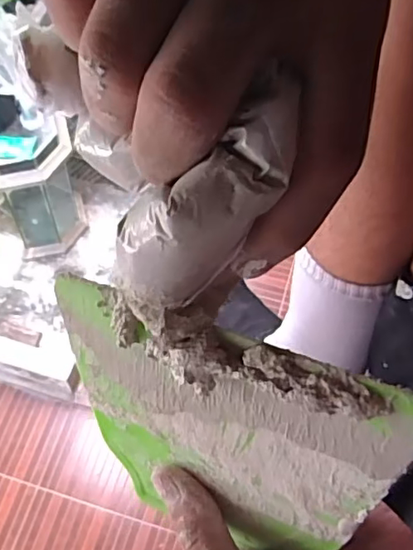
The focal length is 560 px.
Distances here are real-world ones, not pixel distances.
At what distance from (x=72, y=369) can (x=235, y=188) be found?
229.2 centimetres

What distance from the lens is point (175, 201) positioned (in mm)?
138

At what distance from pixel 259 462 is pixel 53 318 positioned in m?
2.60

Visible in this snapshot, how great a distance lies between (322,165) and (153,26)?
1.99 inches

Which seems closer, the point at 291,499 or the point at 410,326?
the point at 291,499

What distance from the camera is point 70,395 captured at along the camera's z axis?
95.81 inches

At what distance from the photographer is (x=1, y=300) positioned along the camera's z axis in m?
2.66

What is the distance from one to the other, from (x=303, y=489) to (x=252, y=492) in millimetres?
21

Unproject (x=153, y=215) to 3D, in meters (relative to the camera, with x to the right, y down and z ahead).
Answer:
(-0.013, -0.015, 0.143)

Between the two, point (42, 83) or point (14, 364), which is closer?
point (42, 83)

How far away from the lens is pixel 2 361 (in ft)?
7.79

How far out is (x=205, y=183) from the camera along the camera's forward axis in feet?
0.45

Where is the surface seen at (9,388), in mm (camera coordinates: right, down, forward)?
(-886, 512, 2445)

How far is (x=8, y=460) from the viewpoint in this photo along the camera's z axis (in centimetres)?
228.0

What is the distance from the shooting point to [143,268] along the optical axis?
152mm

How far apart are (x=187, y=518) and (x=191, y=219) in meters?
0.12

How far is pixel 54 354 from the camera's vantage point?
239.5cm

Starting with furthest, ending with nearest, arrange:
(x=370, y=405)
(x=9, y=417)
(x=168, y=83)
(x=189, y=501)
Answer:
1. (x=9, y=417)
2. (x=189, y=501)
3. (x=370, y=405)
4. (x=168, y=83)

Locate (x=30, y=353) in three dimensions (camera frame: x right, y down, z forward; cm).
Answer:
(-76.5, 34.0, 238.0)

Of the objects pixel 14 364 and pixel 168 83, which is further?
pixel 14 364

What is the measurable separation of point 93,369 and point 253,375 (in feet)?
0.24

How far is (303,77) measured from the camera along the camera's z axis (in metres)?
0.14

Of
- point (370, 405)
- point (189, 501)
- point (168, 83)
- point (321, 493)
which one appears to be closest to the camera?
point (168, 83)
